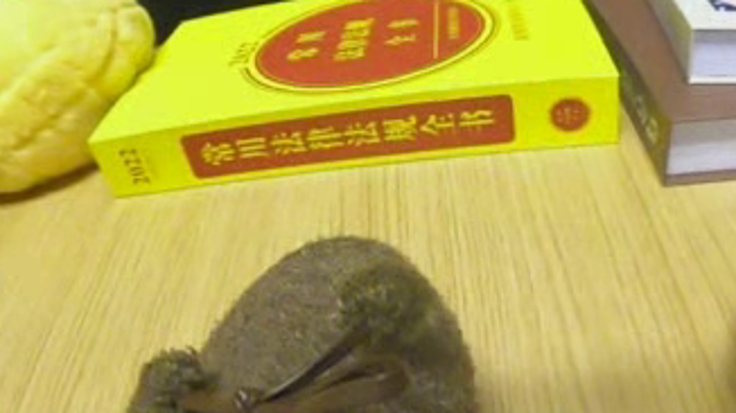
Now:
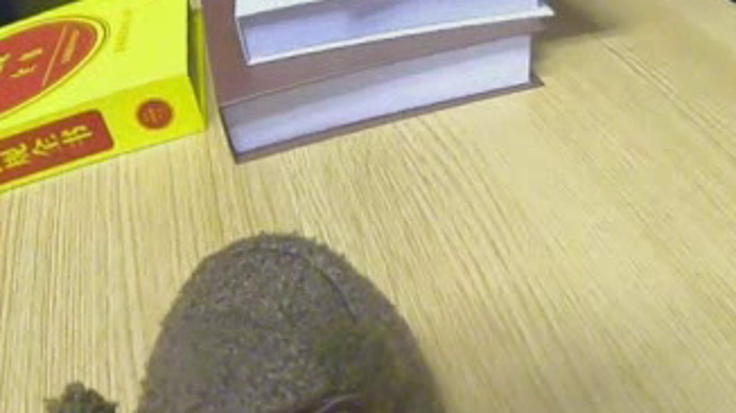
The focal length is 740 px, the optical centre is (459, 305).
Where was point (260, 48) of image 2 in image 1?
[706, 67]
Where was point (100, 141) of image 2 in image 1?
[501, 131]
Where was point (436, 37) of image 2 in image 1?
out of view
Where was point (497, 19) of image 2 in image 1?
out of view
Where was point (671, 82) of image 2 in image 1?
out of view
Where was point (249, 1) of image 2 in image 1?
[696, 14]
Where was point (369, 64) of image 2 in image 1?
out of view
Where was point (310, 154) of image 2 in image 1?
out of view
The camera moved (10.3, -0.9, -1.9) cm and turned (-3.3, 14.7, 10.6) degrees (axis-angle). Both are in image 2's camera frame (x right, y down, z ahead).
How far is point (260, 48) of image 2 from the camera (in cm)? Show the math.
In image 1: (706, 67)
Lens distortion: too large to triangulate
Estimated depth ≈ 33.2 cm
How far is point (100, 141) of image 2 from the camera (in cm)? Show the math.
In image 1: (501, 131)
Lens distortion: too large to triangulate
Estimated depth ≈ 34.8 cm
